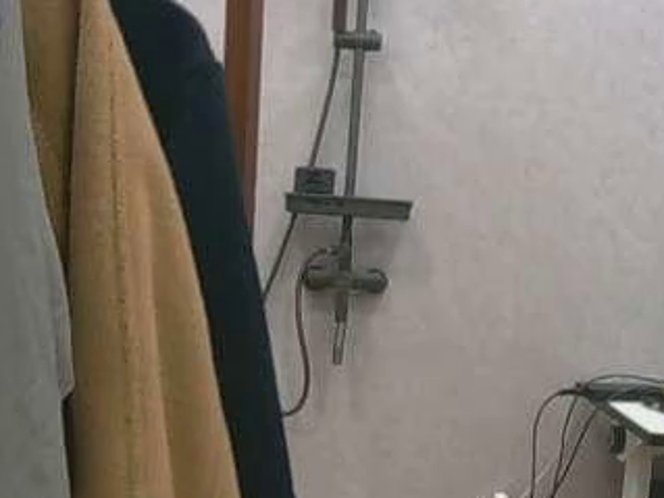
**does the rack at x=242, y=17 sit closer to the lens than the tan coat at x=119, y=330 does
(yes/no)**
no

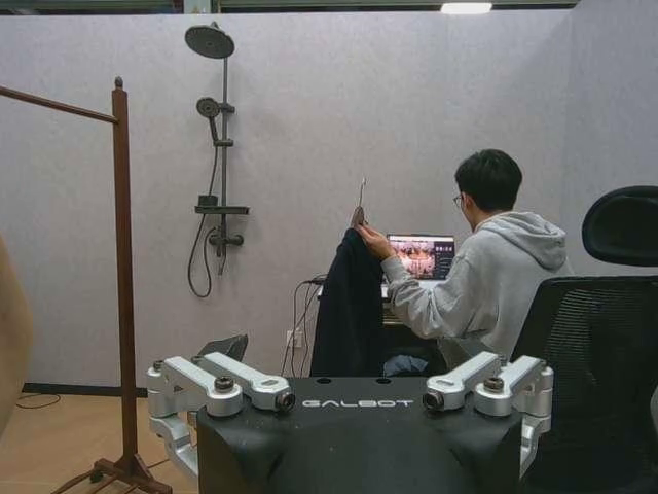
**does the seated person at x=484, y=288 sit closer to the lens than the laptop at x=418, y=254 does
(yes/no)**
yes

